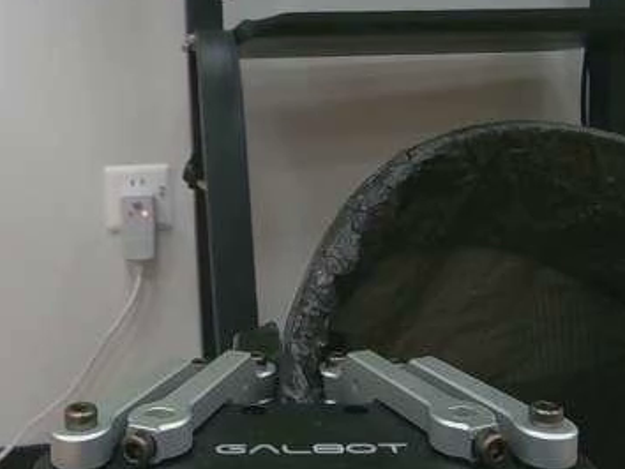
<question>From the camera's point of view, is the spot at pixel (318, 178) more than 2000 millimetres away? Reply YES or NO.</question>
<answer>NO</answer>
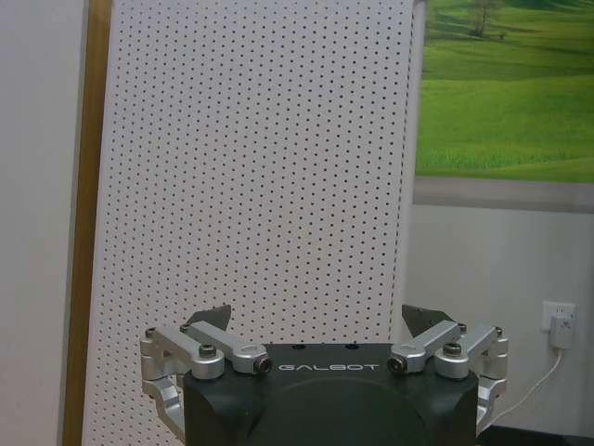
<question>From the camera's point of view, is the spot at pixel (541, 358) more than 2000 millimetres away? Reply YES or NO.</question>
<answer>NO</answer>
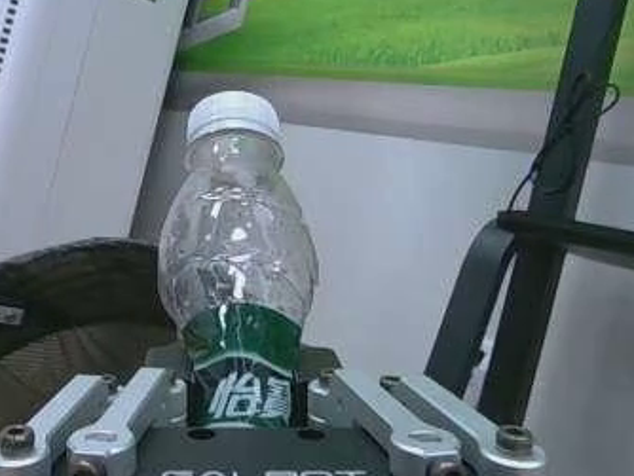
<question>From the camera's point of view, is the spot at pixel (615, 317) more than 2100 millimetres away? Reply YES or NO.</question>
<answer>NO</answer>
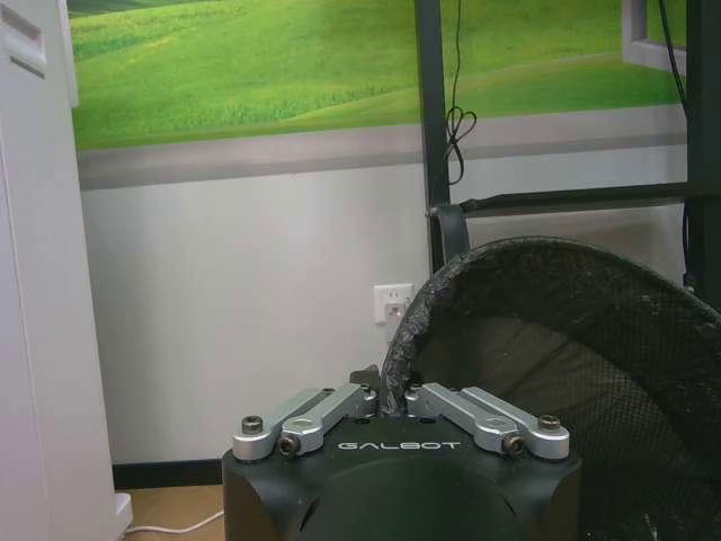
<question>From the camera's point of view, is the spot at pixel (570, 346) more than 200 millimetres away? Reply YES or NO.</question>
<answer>YES</answer>
